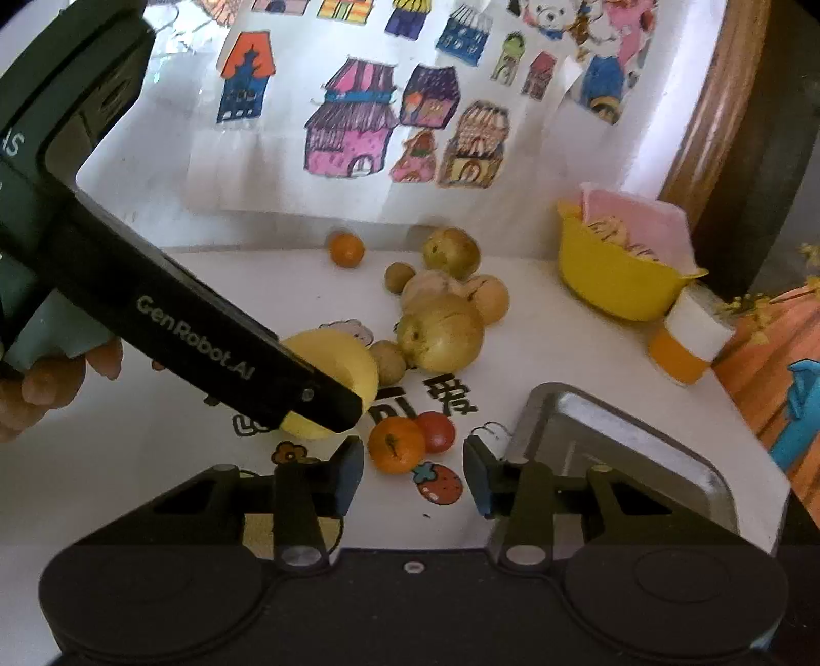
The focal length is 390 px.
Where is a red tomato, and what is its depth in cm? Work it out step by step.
Position in the image: (437, 432)
Edge pixels: (430, 411), (445, 451)
Size in the image = √((445 - 430)² + (451 - 411)²) = 43 px
Real size ≈ 2.3 cm
Depth = focal length · real size / size in the image = 390 · 2.3 / 43 = 20.9 cm
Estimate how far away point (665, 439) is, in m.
0.26
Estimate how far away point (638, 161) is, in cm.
47.8
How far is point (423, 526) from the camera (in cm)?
17.6
